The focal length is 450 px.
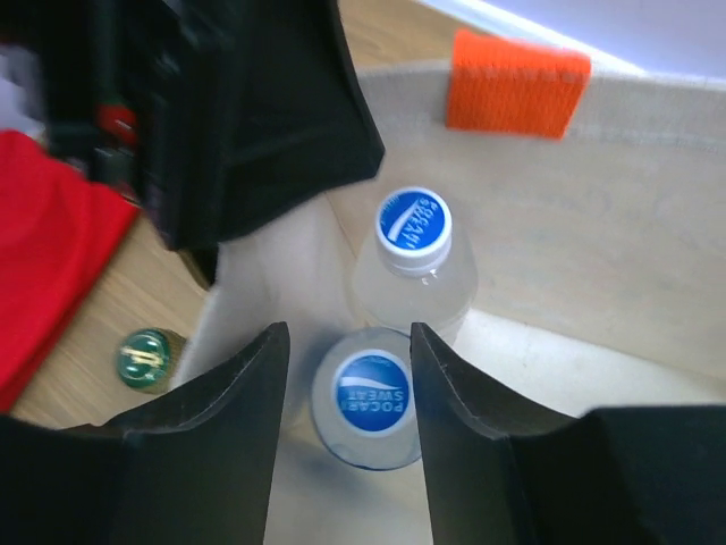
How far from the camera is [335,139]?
0.134 metres

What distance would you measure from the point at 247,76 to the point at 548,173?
123mm

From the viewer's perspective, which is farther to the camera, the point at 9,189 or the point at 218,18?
the point at 9,189

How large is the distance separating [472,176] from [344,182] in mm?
63

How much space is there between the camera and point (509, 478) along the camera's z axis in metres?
0.051

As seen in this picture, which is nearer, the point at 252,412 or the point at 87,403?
the point at 252,412

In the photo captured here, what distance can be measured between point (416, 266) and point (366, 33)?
0.384 metres

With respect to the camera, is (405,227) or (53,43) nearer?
(53,43)

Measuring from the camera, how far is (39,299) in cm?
38.7

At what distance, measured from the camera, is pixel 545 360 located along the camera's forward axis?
0.349 m

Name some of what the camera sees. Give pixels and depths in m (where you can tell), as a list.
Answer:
- canvas bag [635,192]: 0.176 m
- beverage bottle [373,395]

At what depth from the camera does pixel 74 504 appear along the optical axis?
1.88 inches

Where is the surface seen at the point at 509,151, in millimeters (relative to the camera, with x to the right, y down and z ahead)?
(53, -46, 165)

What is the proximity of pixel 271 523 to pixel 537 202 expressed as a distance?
0.978ft

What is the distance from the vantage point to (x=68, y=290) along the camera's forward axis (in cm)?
38.8

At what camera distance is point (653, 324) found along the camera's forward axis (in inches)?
11.10

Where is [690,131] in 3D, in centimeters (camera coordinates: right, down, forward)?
(10.3, -4.6, 14.0)

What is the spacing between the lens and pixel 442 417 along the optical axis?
0.087m
